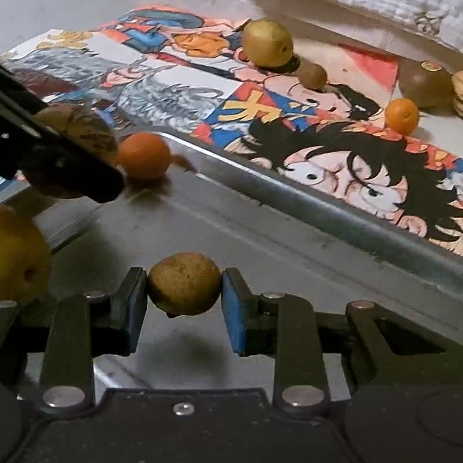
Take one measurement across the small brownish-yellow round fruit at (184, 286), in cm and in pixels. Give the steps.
Actual size ≈ 2.2 cm
Endpoints: (184, 251), (184, 316)
Apparent size = 316 − 251 = 65 px
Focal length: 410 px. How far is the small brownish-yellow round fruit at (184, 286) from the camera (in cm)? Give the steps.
Depth = focal length × actual size ÷ apparent size = 410 × 2.2 ÷ 65 = 13.9 cm
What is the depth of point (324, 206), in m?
0.234
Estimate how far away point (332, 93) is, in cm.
39.2
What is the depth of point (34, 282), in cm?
16.1
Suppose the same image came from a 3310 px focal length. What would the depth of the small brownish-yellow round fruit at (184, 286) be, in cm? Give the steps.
Depth = focal length × actual size ÷ apparent size = 3310 × 2.2 ÷ 65 = 112.0 cm
